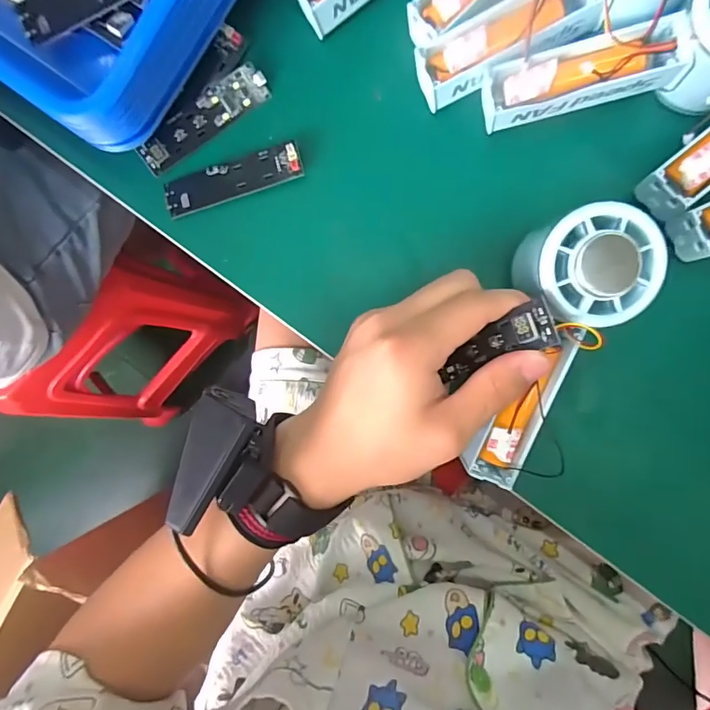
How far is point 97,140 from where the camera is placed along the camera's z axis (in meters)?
0.270

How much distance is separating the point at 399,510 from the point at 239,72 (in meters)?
0.377

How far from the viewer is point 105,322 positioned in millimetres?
674

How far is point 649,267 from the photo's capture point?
8.43 inches

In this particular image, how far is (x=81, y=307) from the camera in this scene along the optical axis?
1.865ft

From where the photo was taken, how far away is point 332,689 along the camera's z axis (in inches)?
11.29

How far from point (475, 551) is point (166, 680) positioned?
0.836 ft

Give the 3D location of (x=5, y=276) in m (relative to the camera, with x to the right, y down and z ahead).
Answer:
(-0.368, -0.082, 0.477)

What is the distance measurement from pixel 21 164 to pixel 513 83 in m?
0.507

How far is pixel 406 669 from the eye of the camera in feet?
0.997

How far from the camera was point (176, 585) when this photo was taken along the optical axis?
285 mm

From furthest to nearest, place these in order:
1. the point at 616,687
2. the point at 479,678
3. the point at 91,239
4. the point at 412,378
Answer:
the point at 91,239 > the point at 616,687 > the point at 479,678 > the point at 412,378

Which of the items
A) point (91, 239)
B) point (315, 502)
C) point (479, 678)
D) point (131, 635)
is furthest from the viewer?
point (91, 239)

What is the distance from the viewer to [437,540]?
0.403 meters

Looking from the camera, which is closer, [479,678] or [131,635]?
[131,635]

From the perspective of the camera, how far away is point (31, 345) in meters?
0.521

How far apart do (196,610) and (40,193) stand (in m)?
0.453

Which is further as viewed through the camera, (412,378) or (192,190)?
(192,190)

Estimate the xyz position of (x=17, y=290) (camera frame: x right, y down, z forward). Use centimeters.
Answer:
(-36.2, -6.9, 48.8)

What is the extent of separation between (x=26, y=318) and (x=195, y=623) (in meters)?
0.396

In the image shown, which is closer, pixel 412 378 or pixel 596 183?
pixel 412 378

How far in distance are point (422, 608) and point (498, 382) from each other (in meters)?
0.245

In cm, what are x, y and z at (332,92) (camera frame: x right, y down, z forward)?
(-1.4, -16.6, 28.7)
